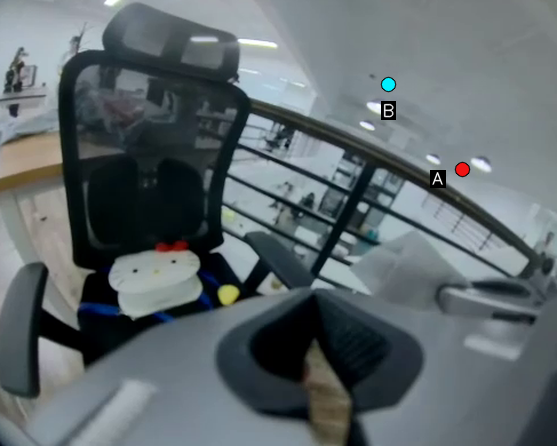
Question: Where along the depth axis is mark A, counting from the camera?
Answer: 3.87 meters

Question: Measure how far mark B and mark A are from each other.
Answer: 4.52 meters

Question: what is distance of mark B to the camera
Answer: 2.75 meters

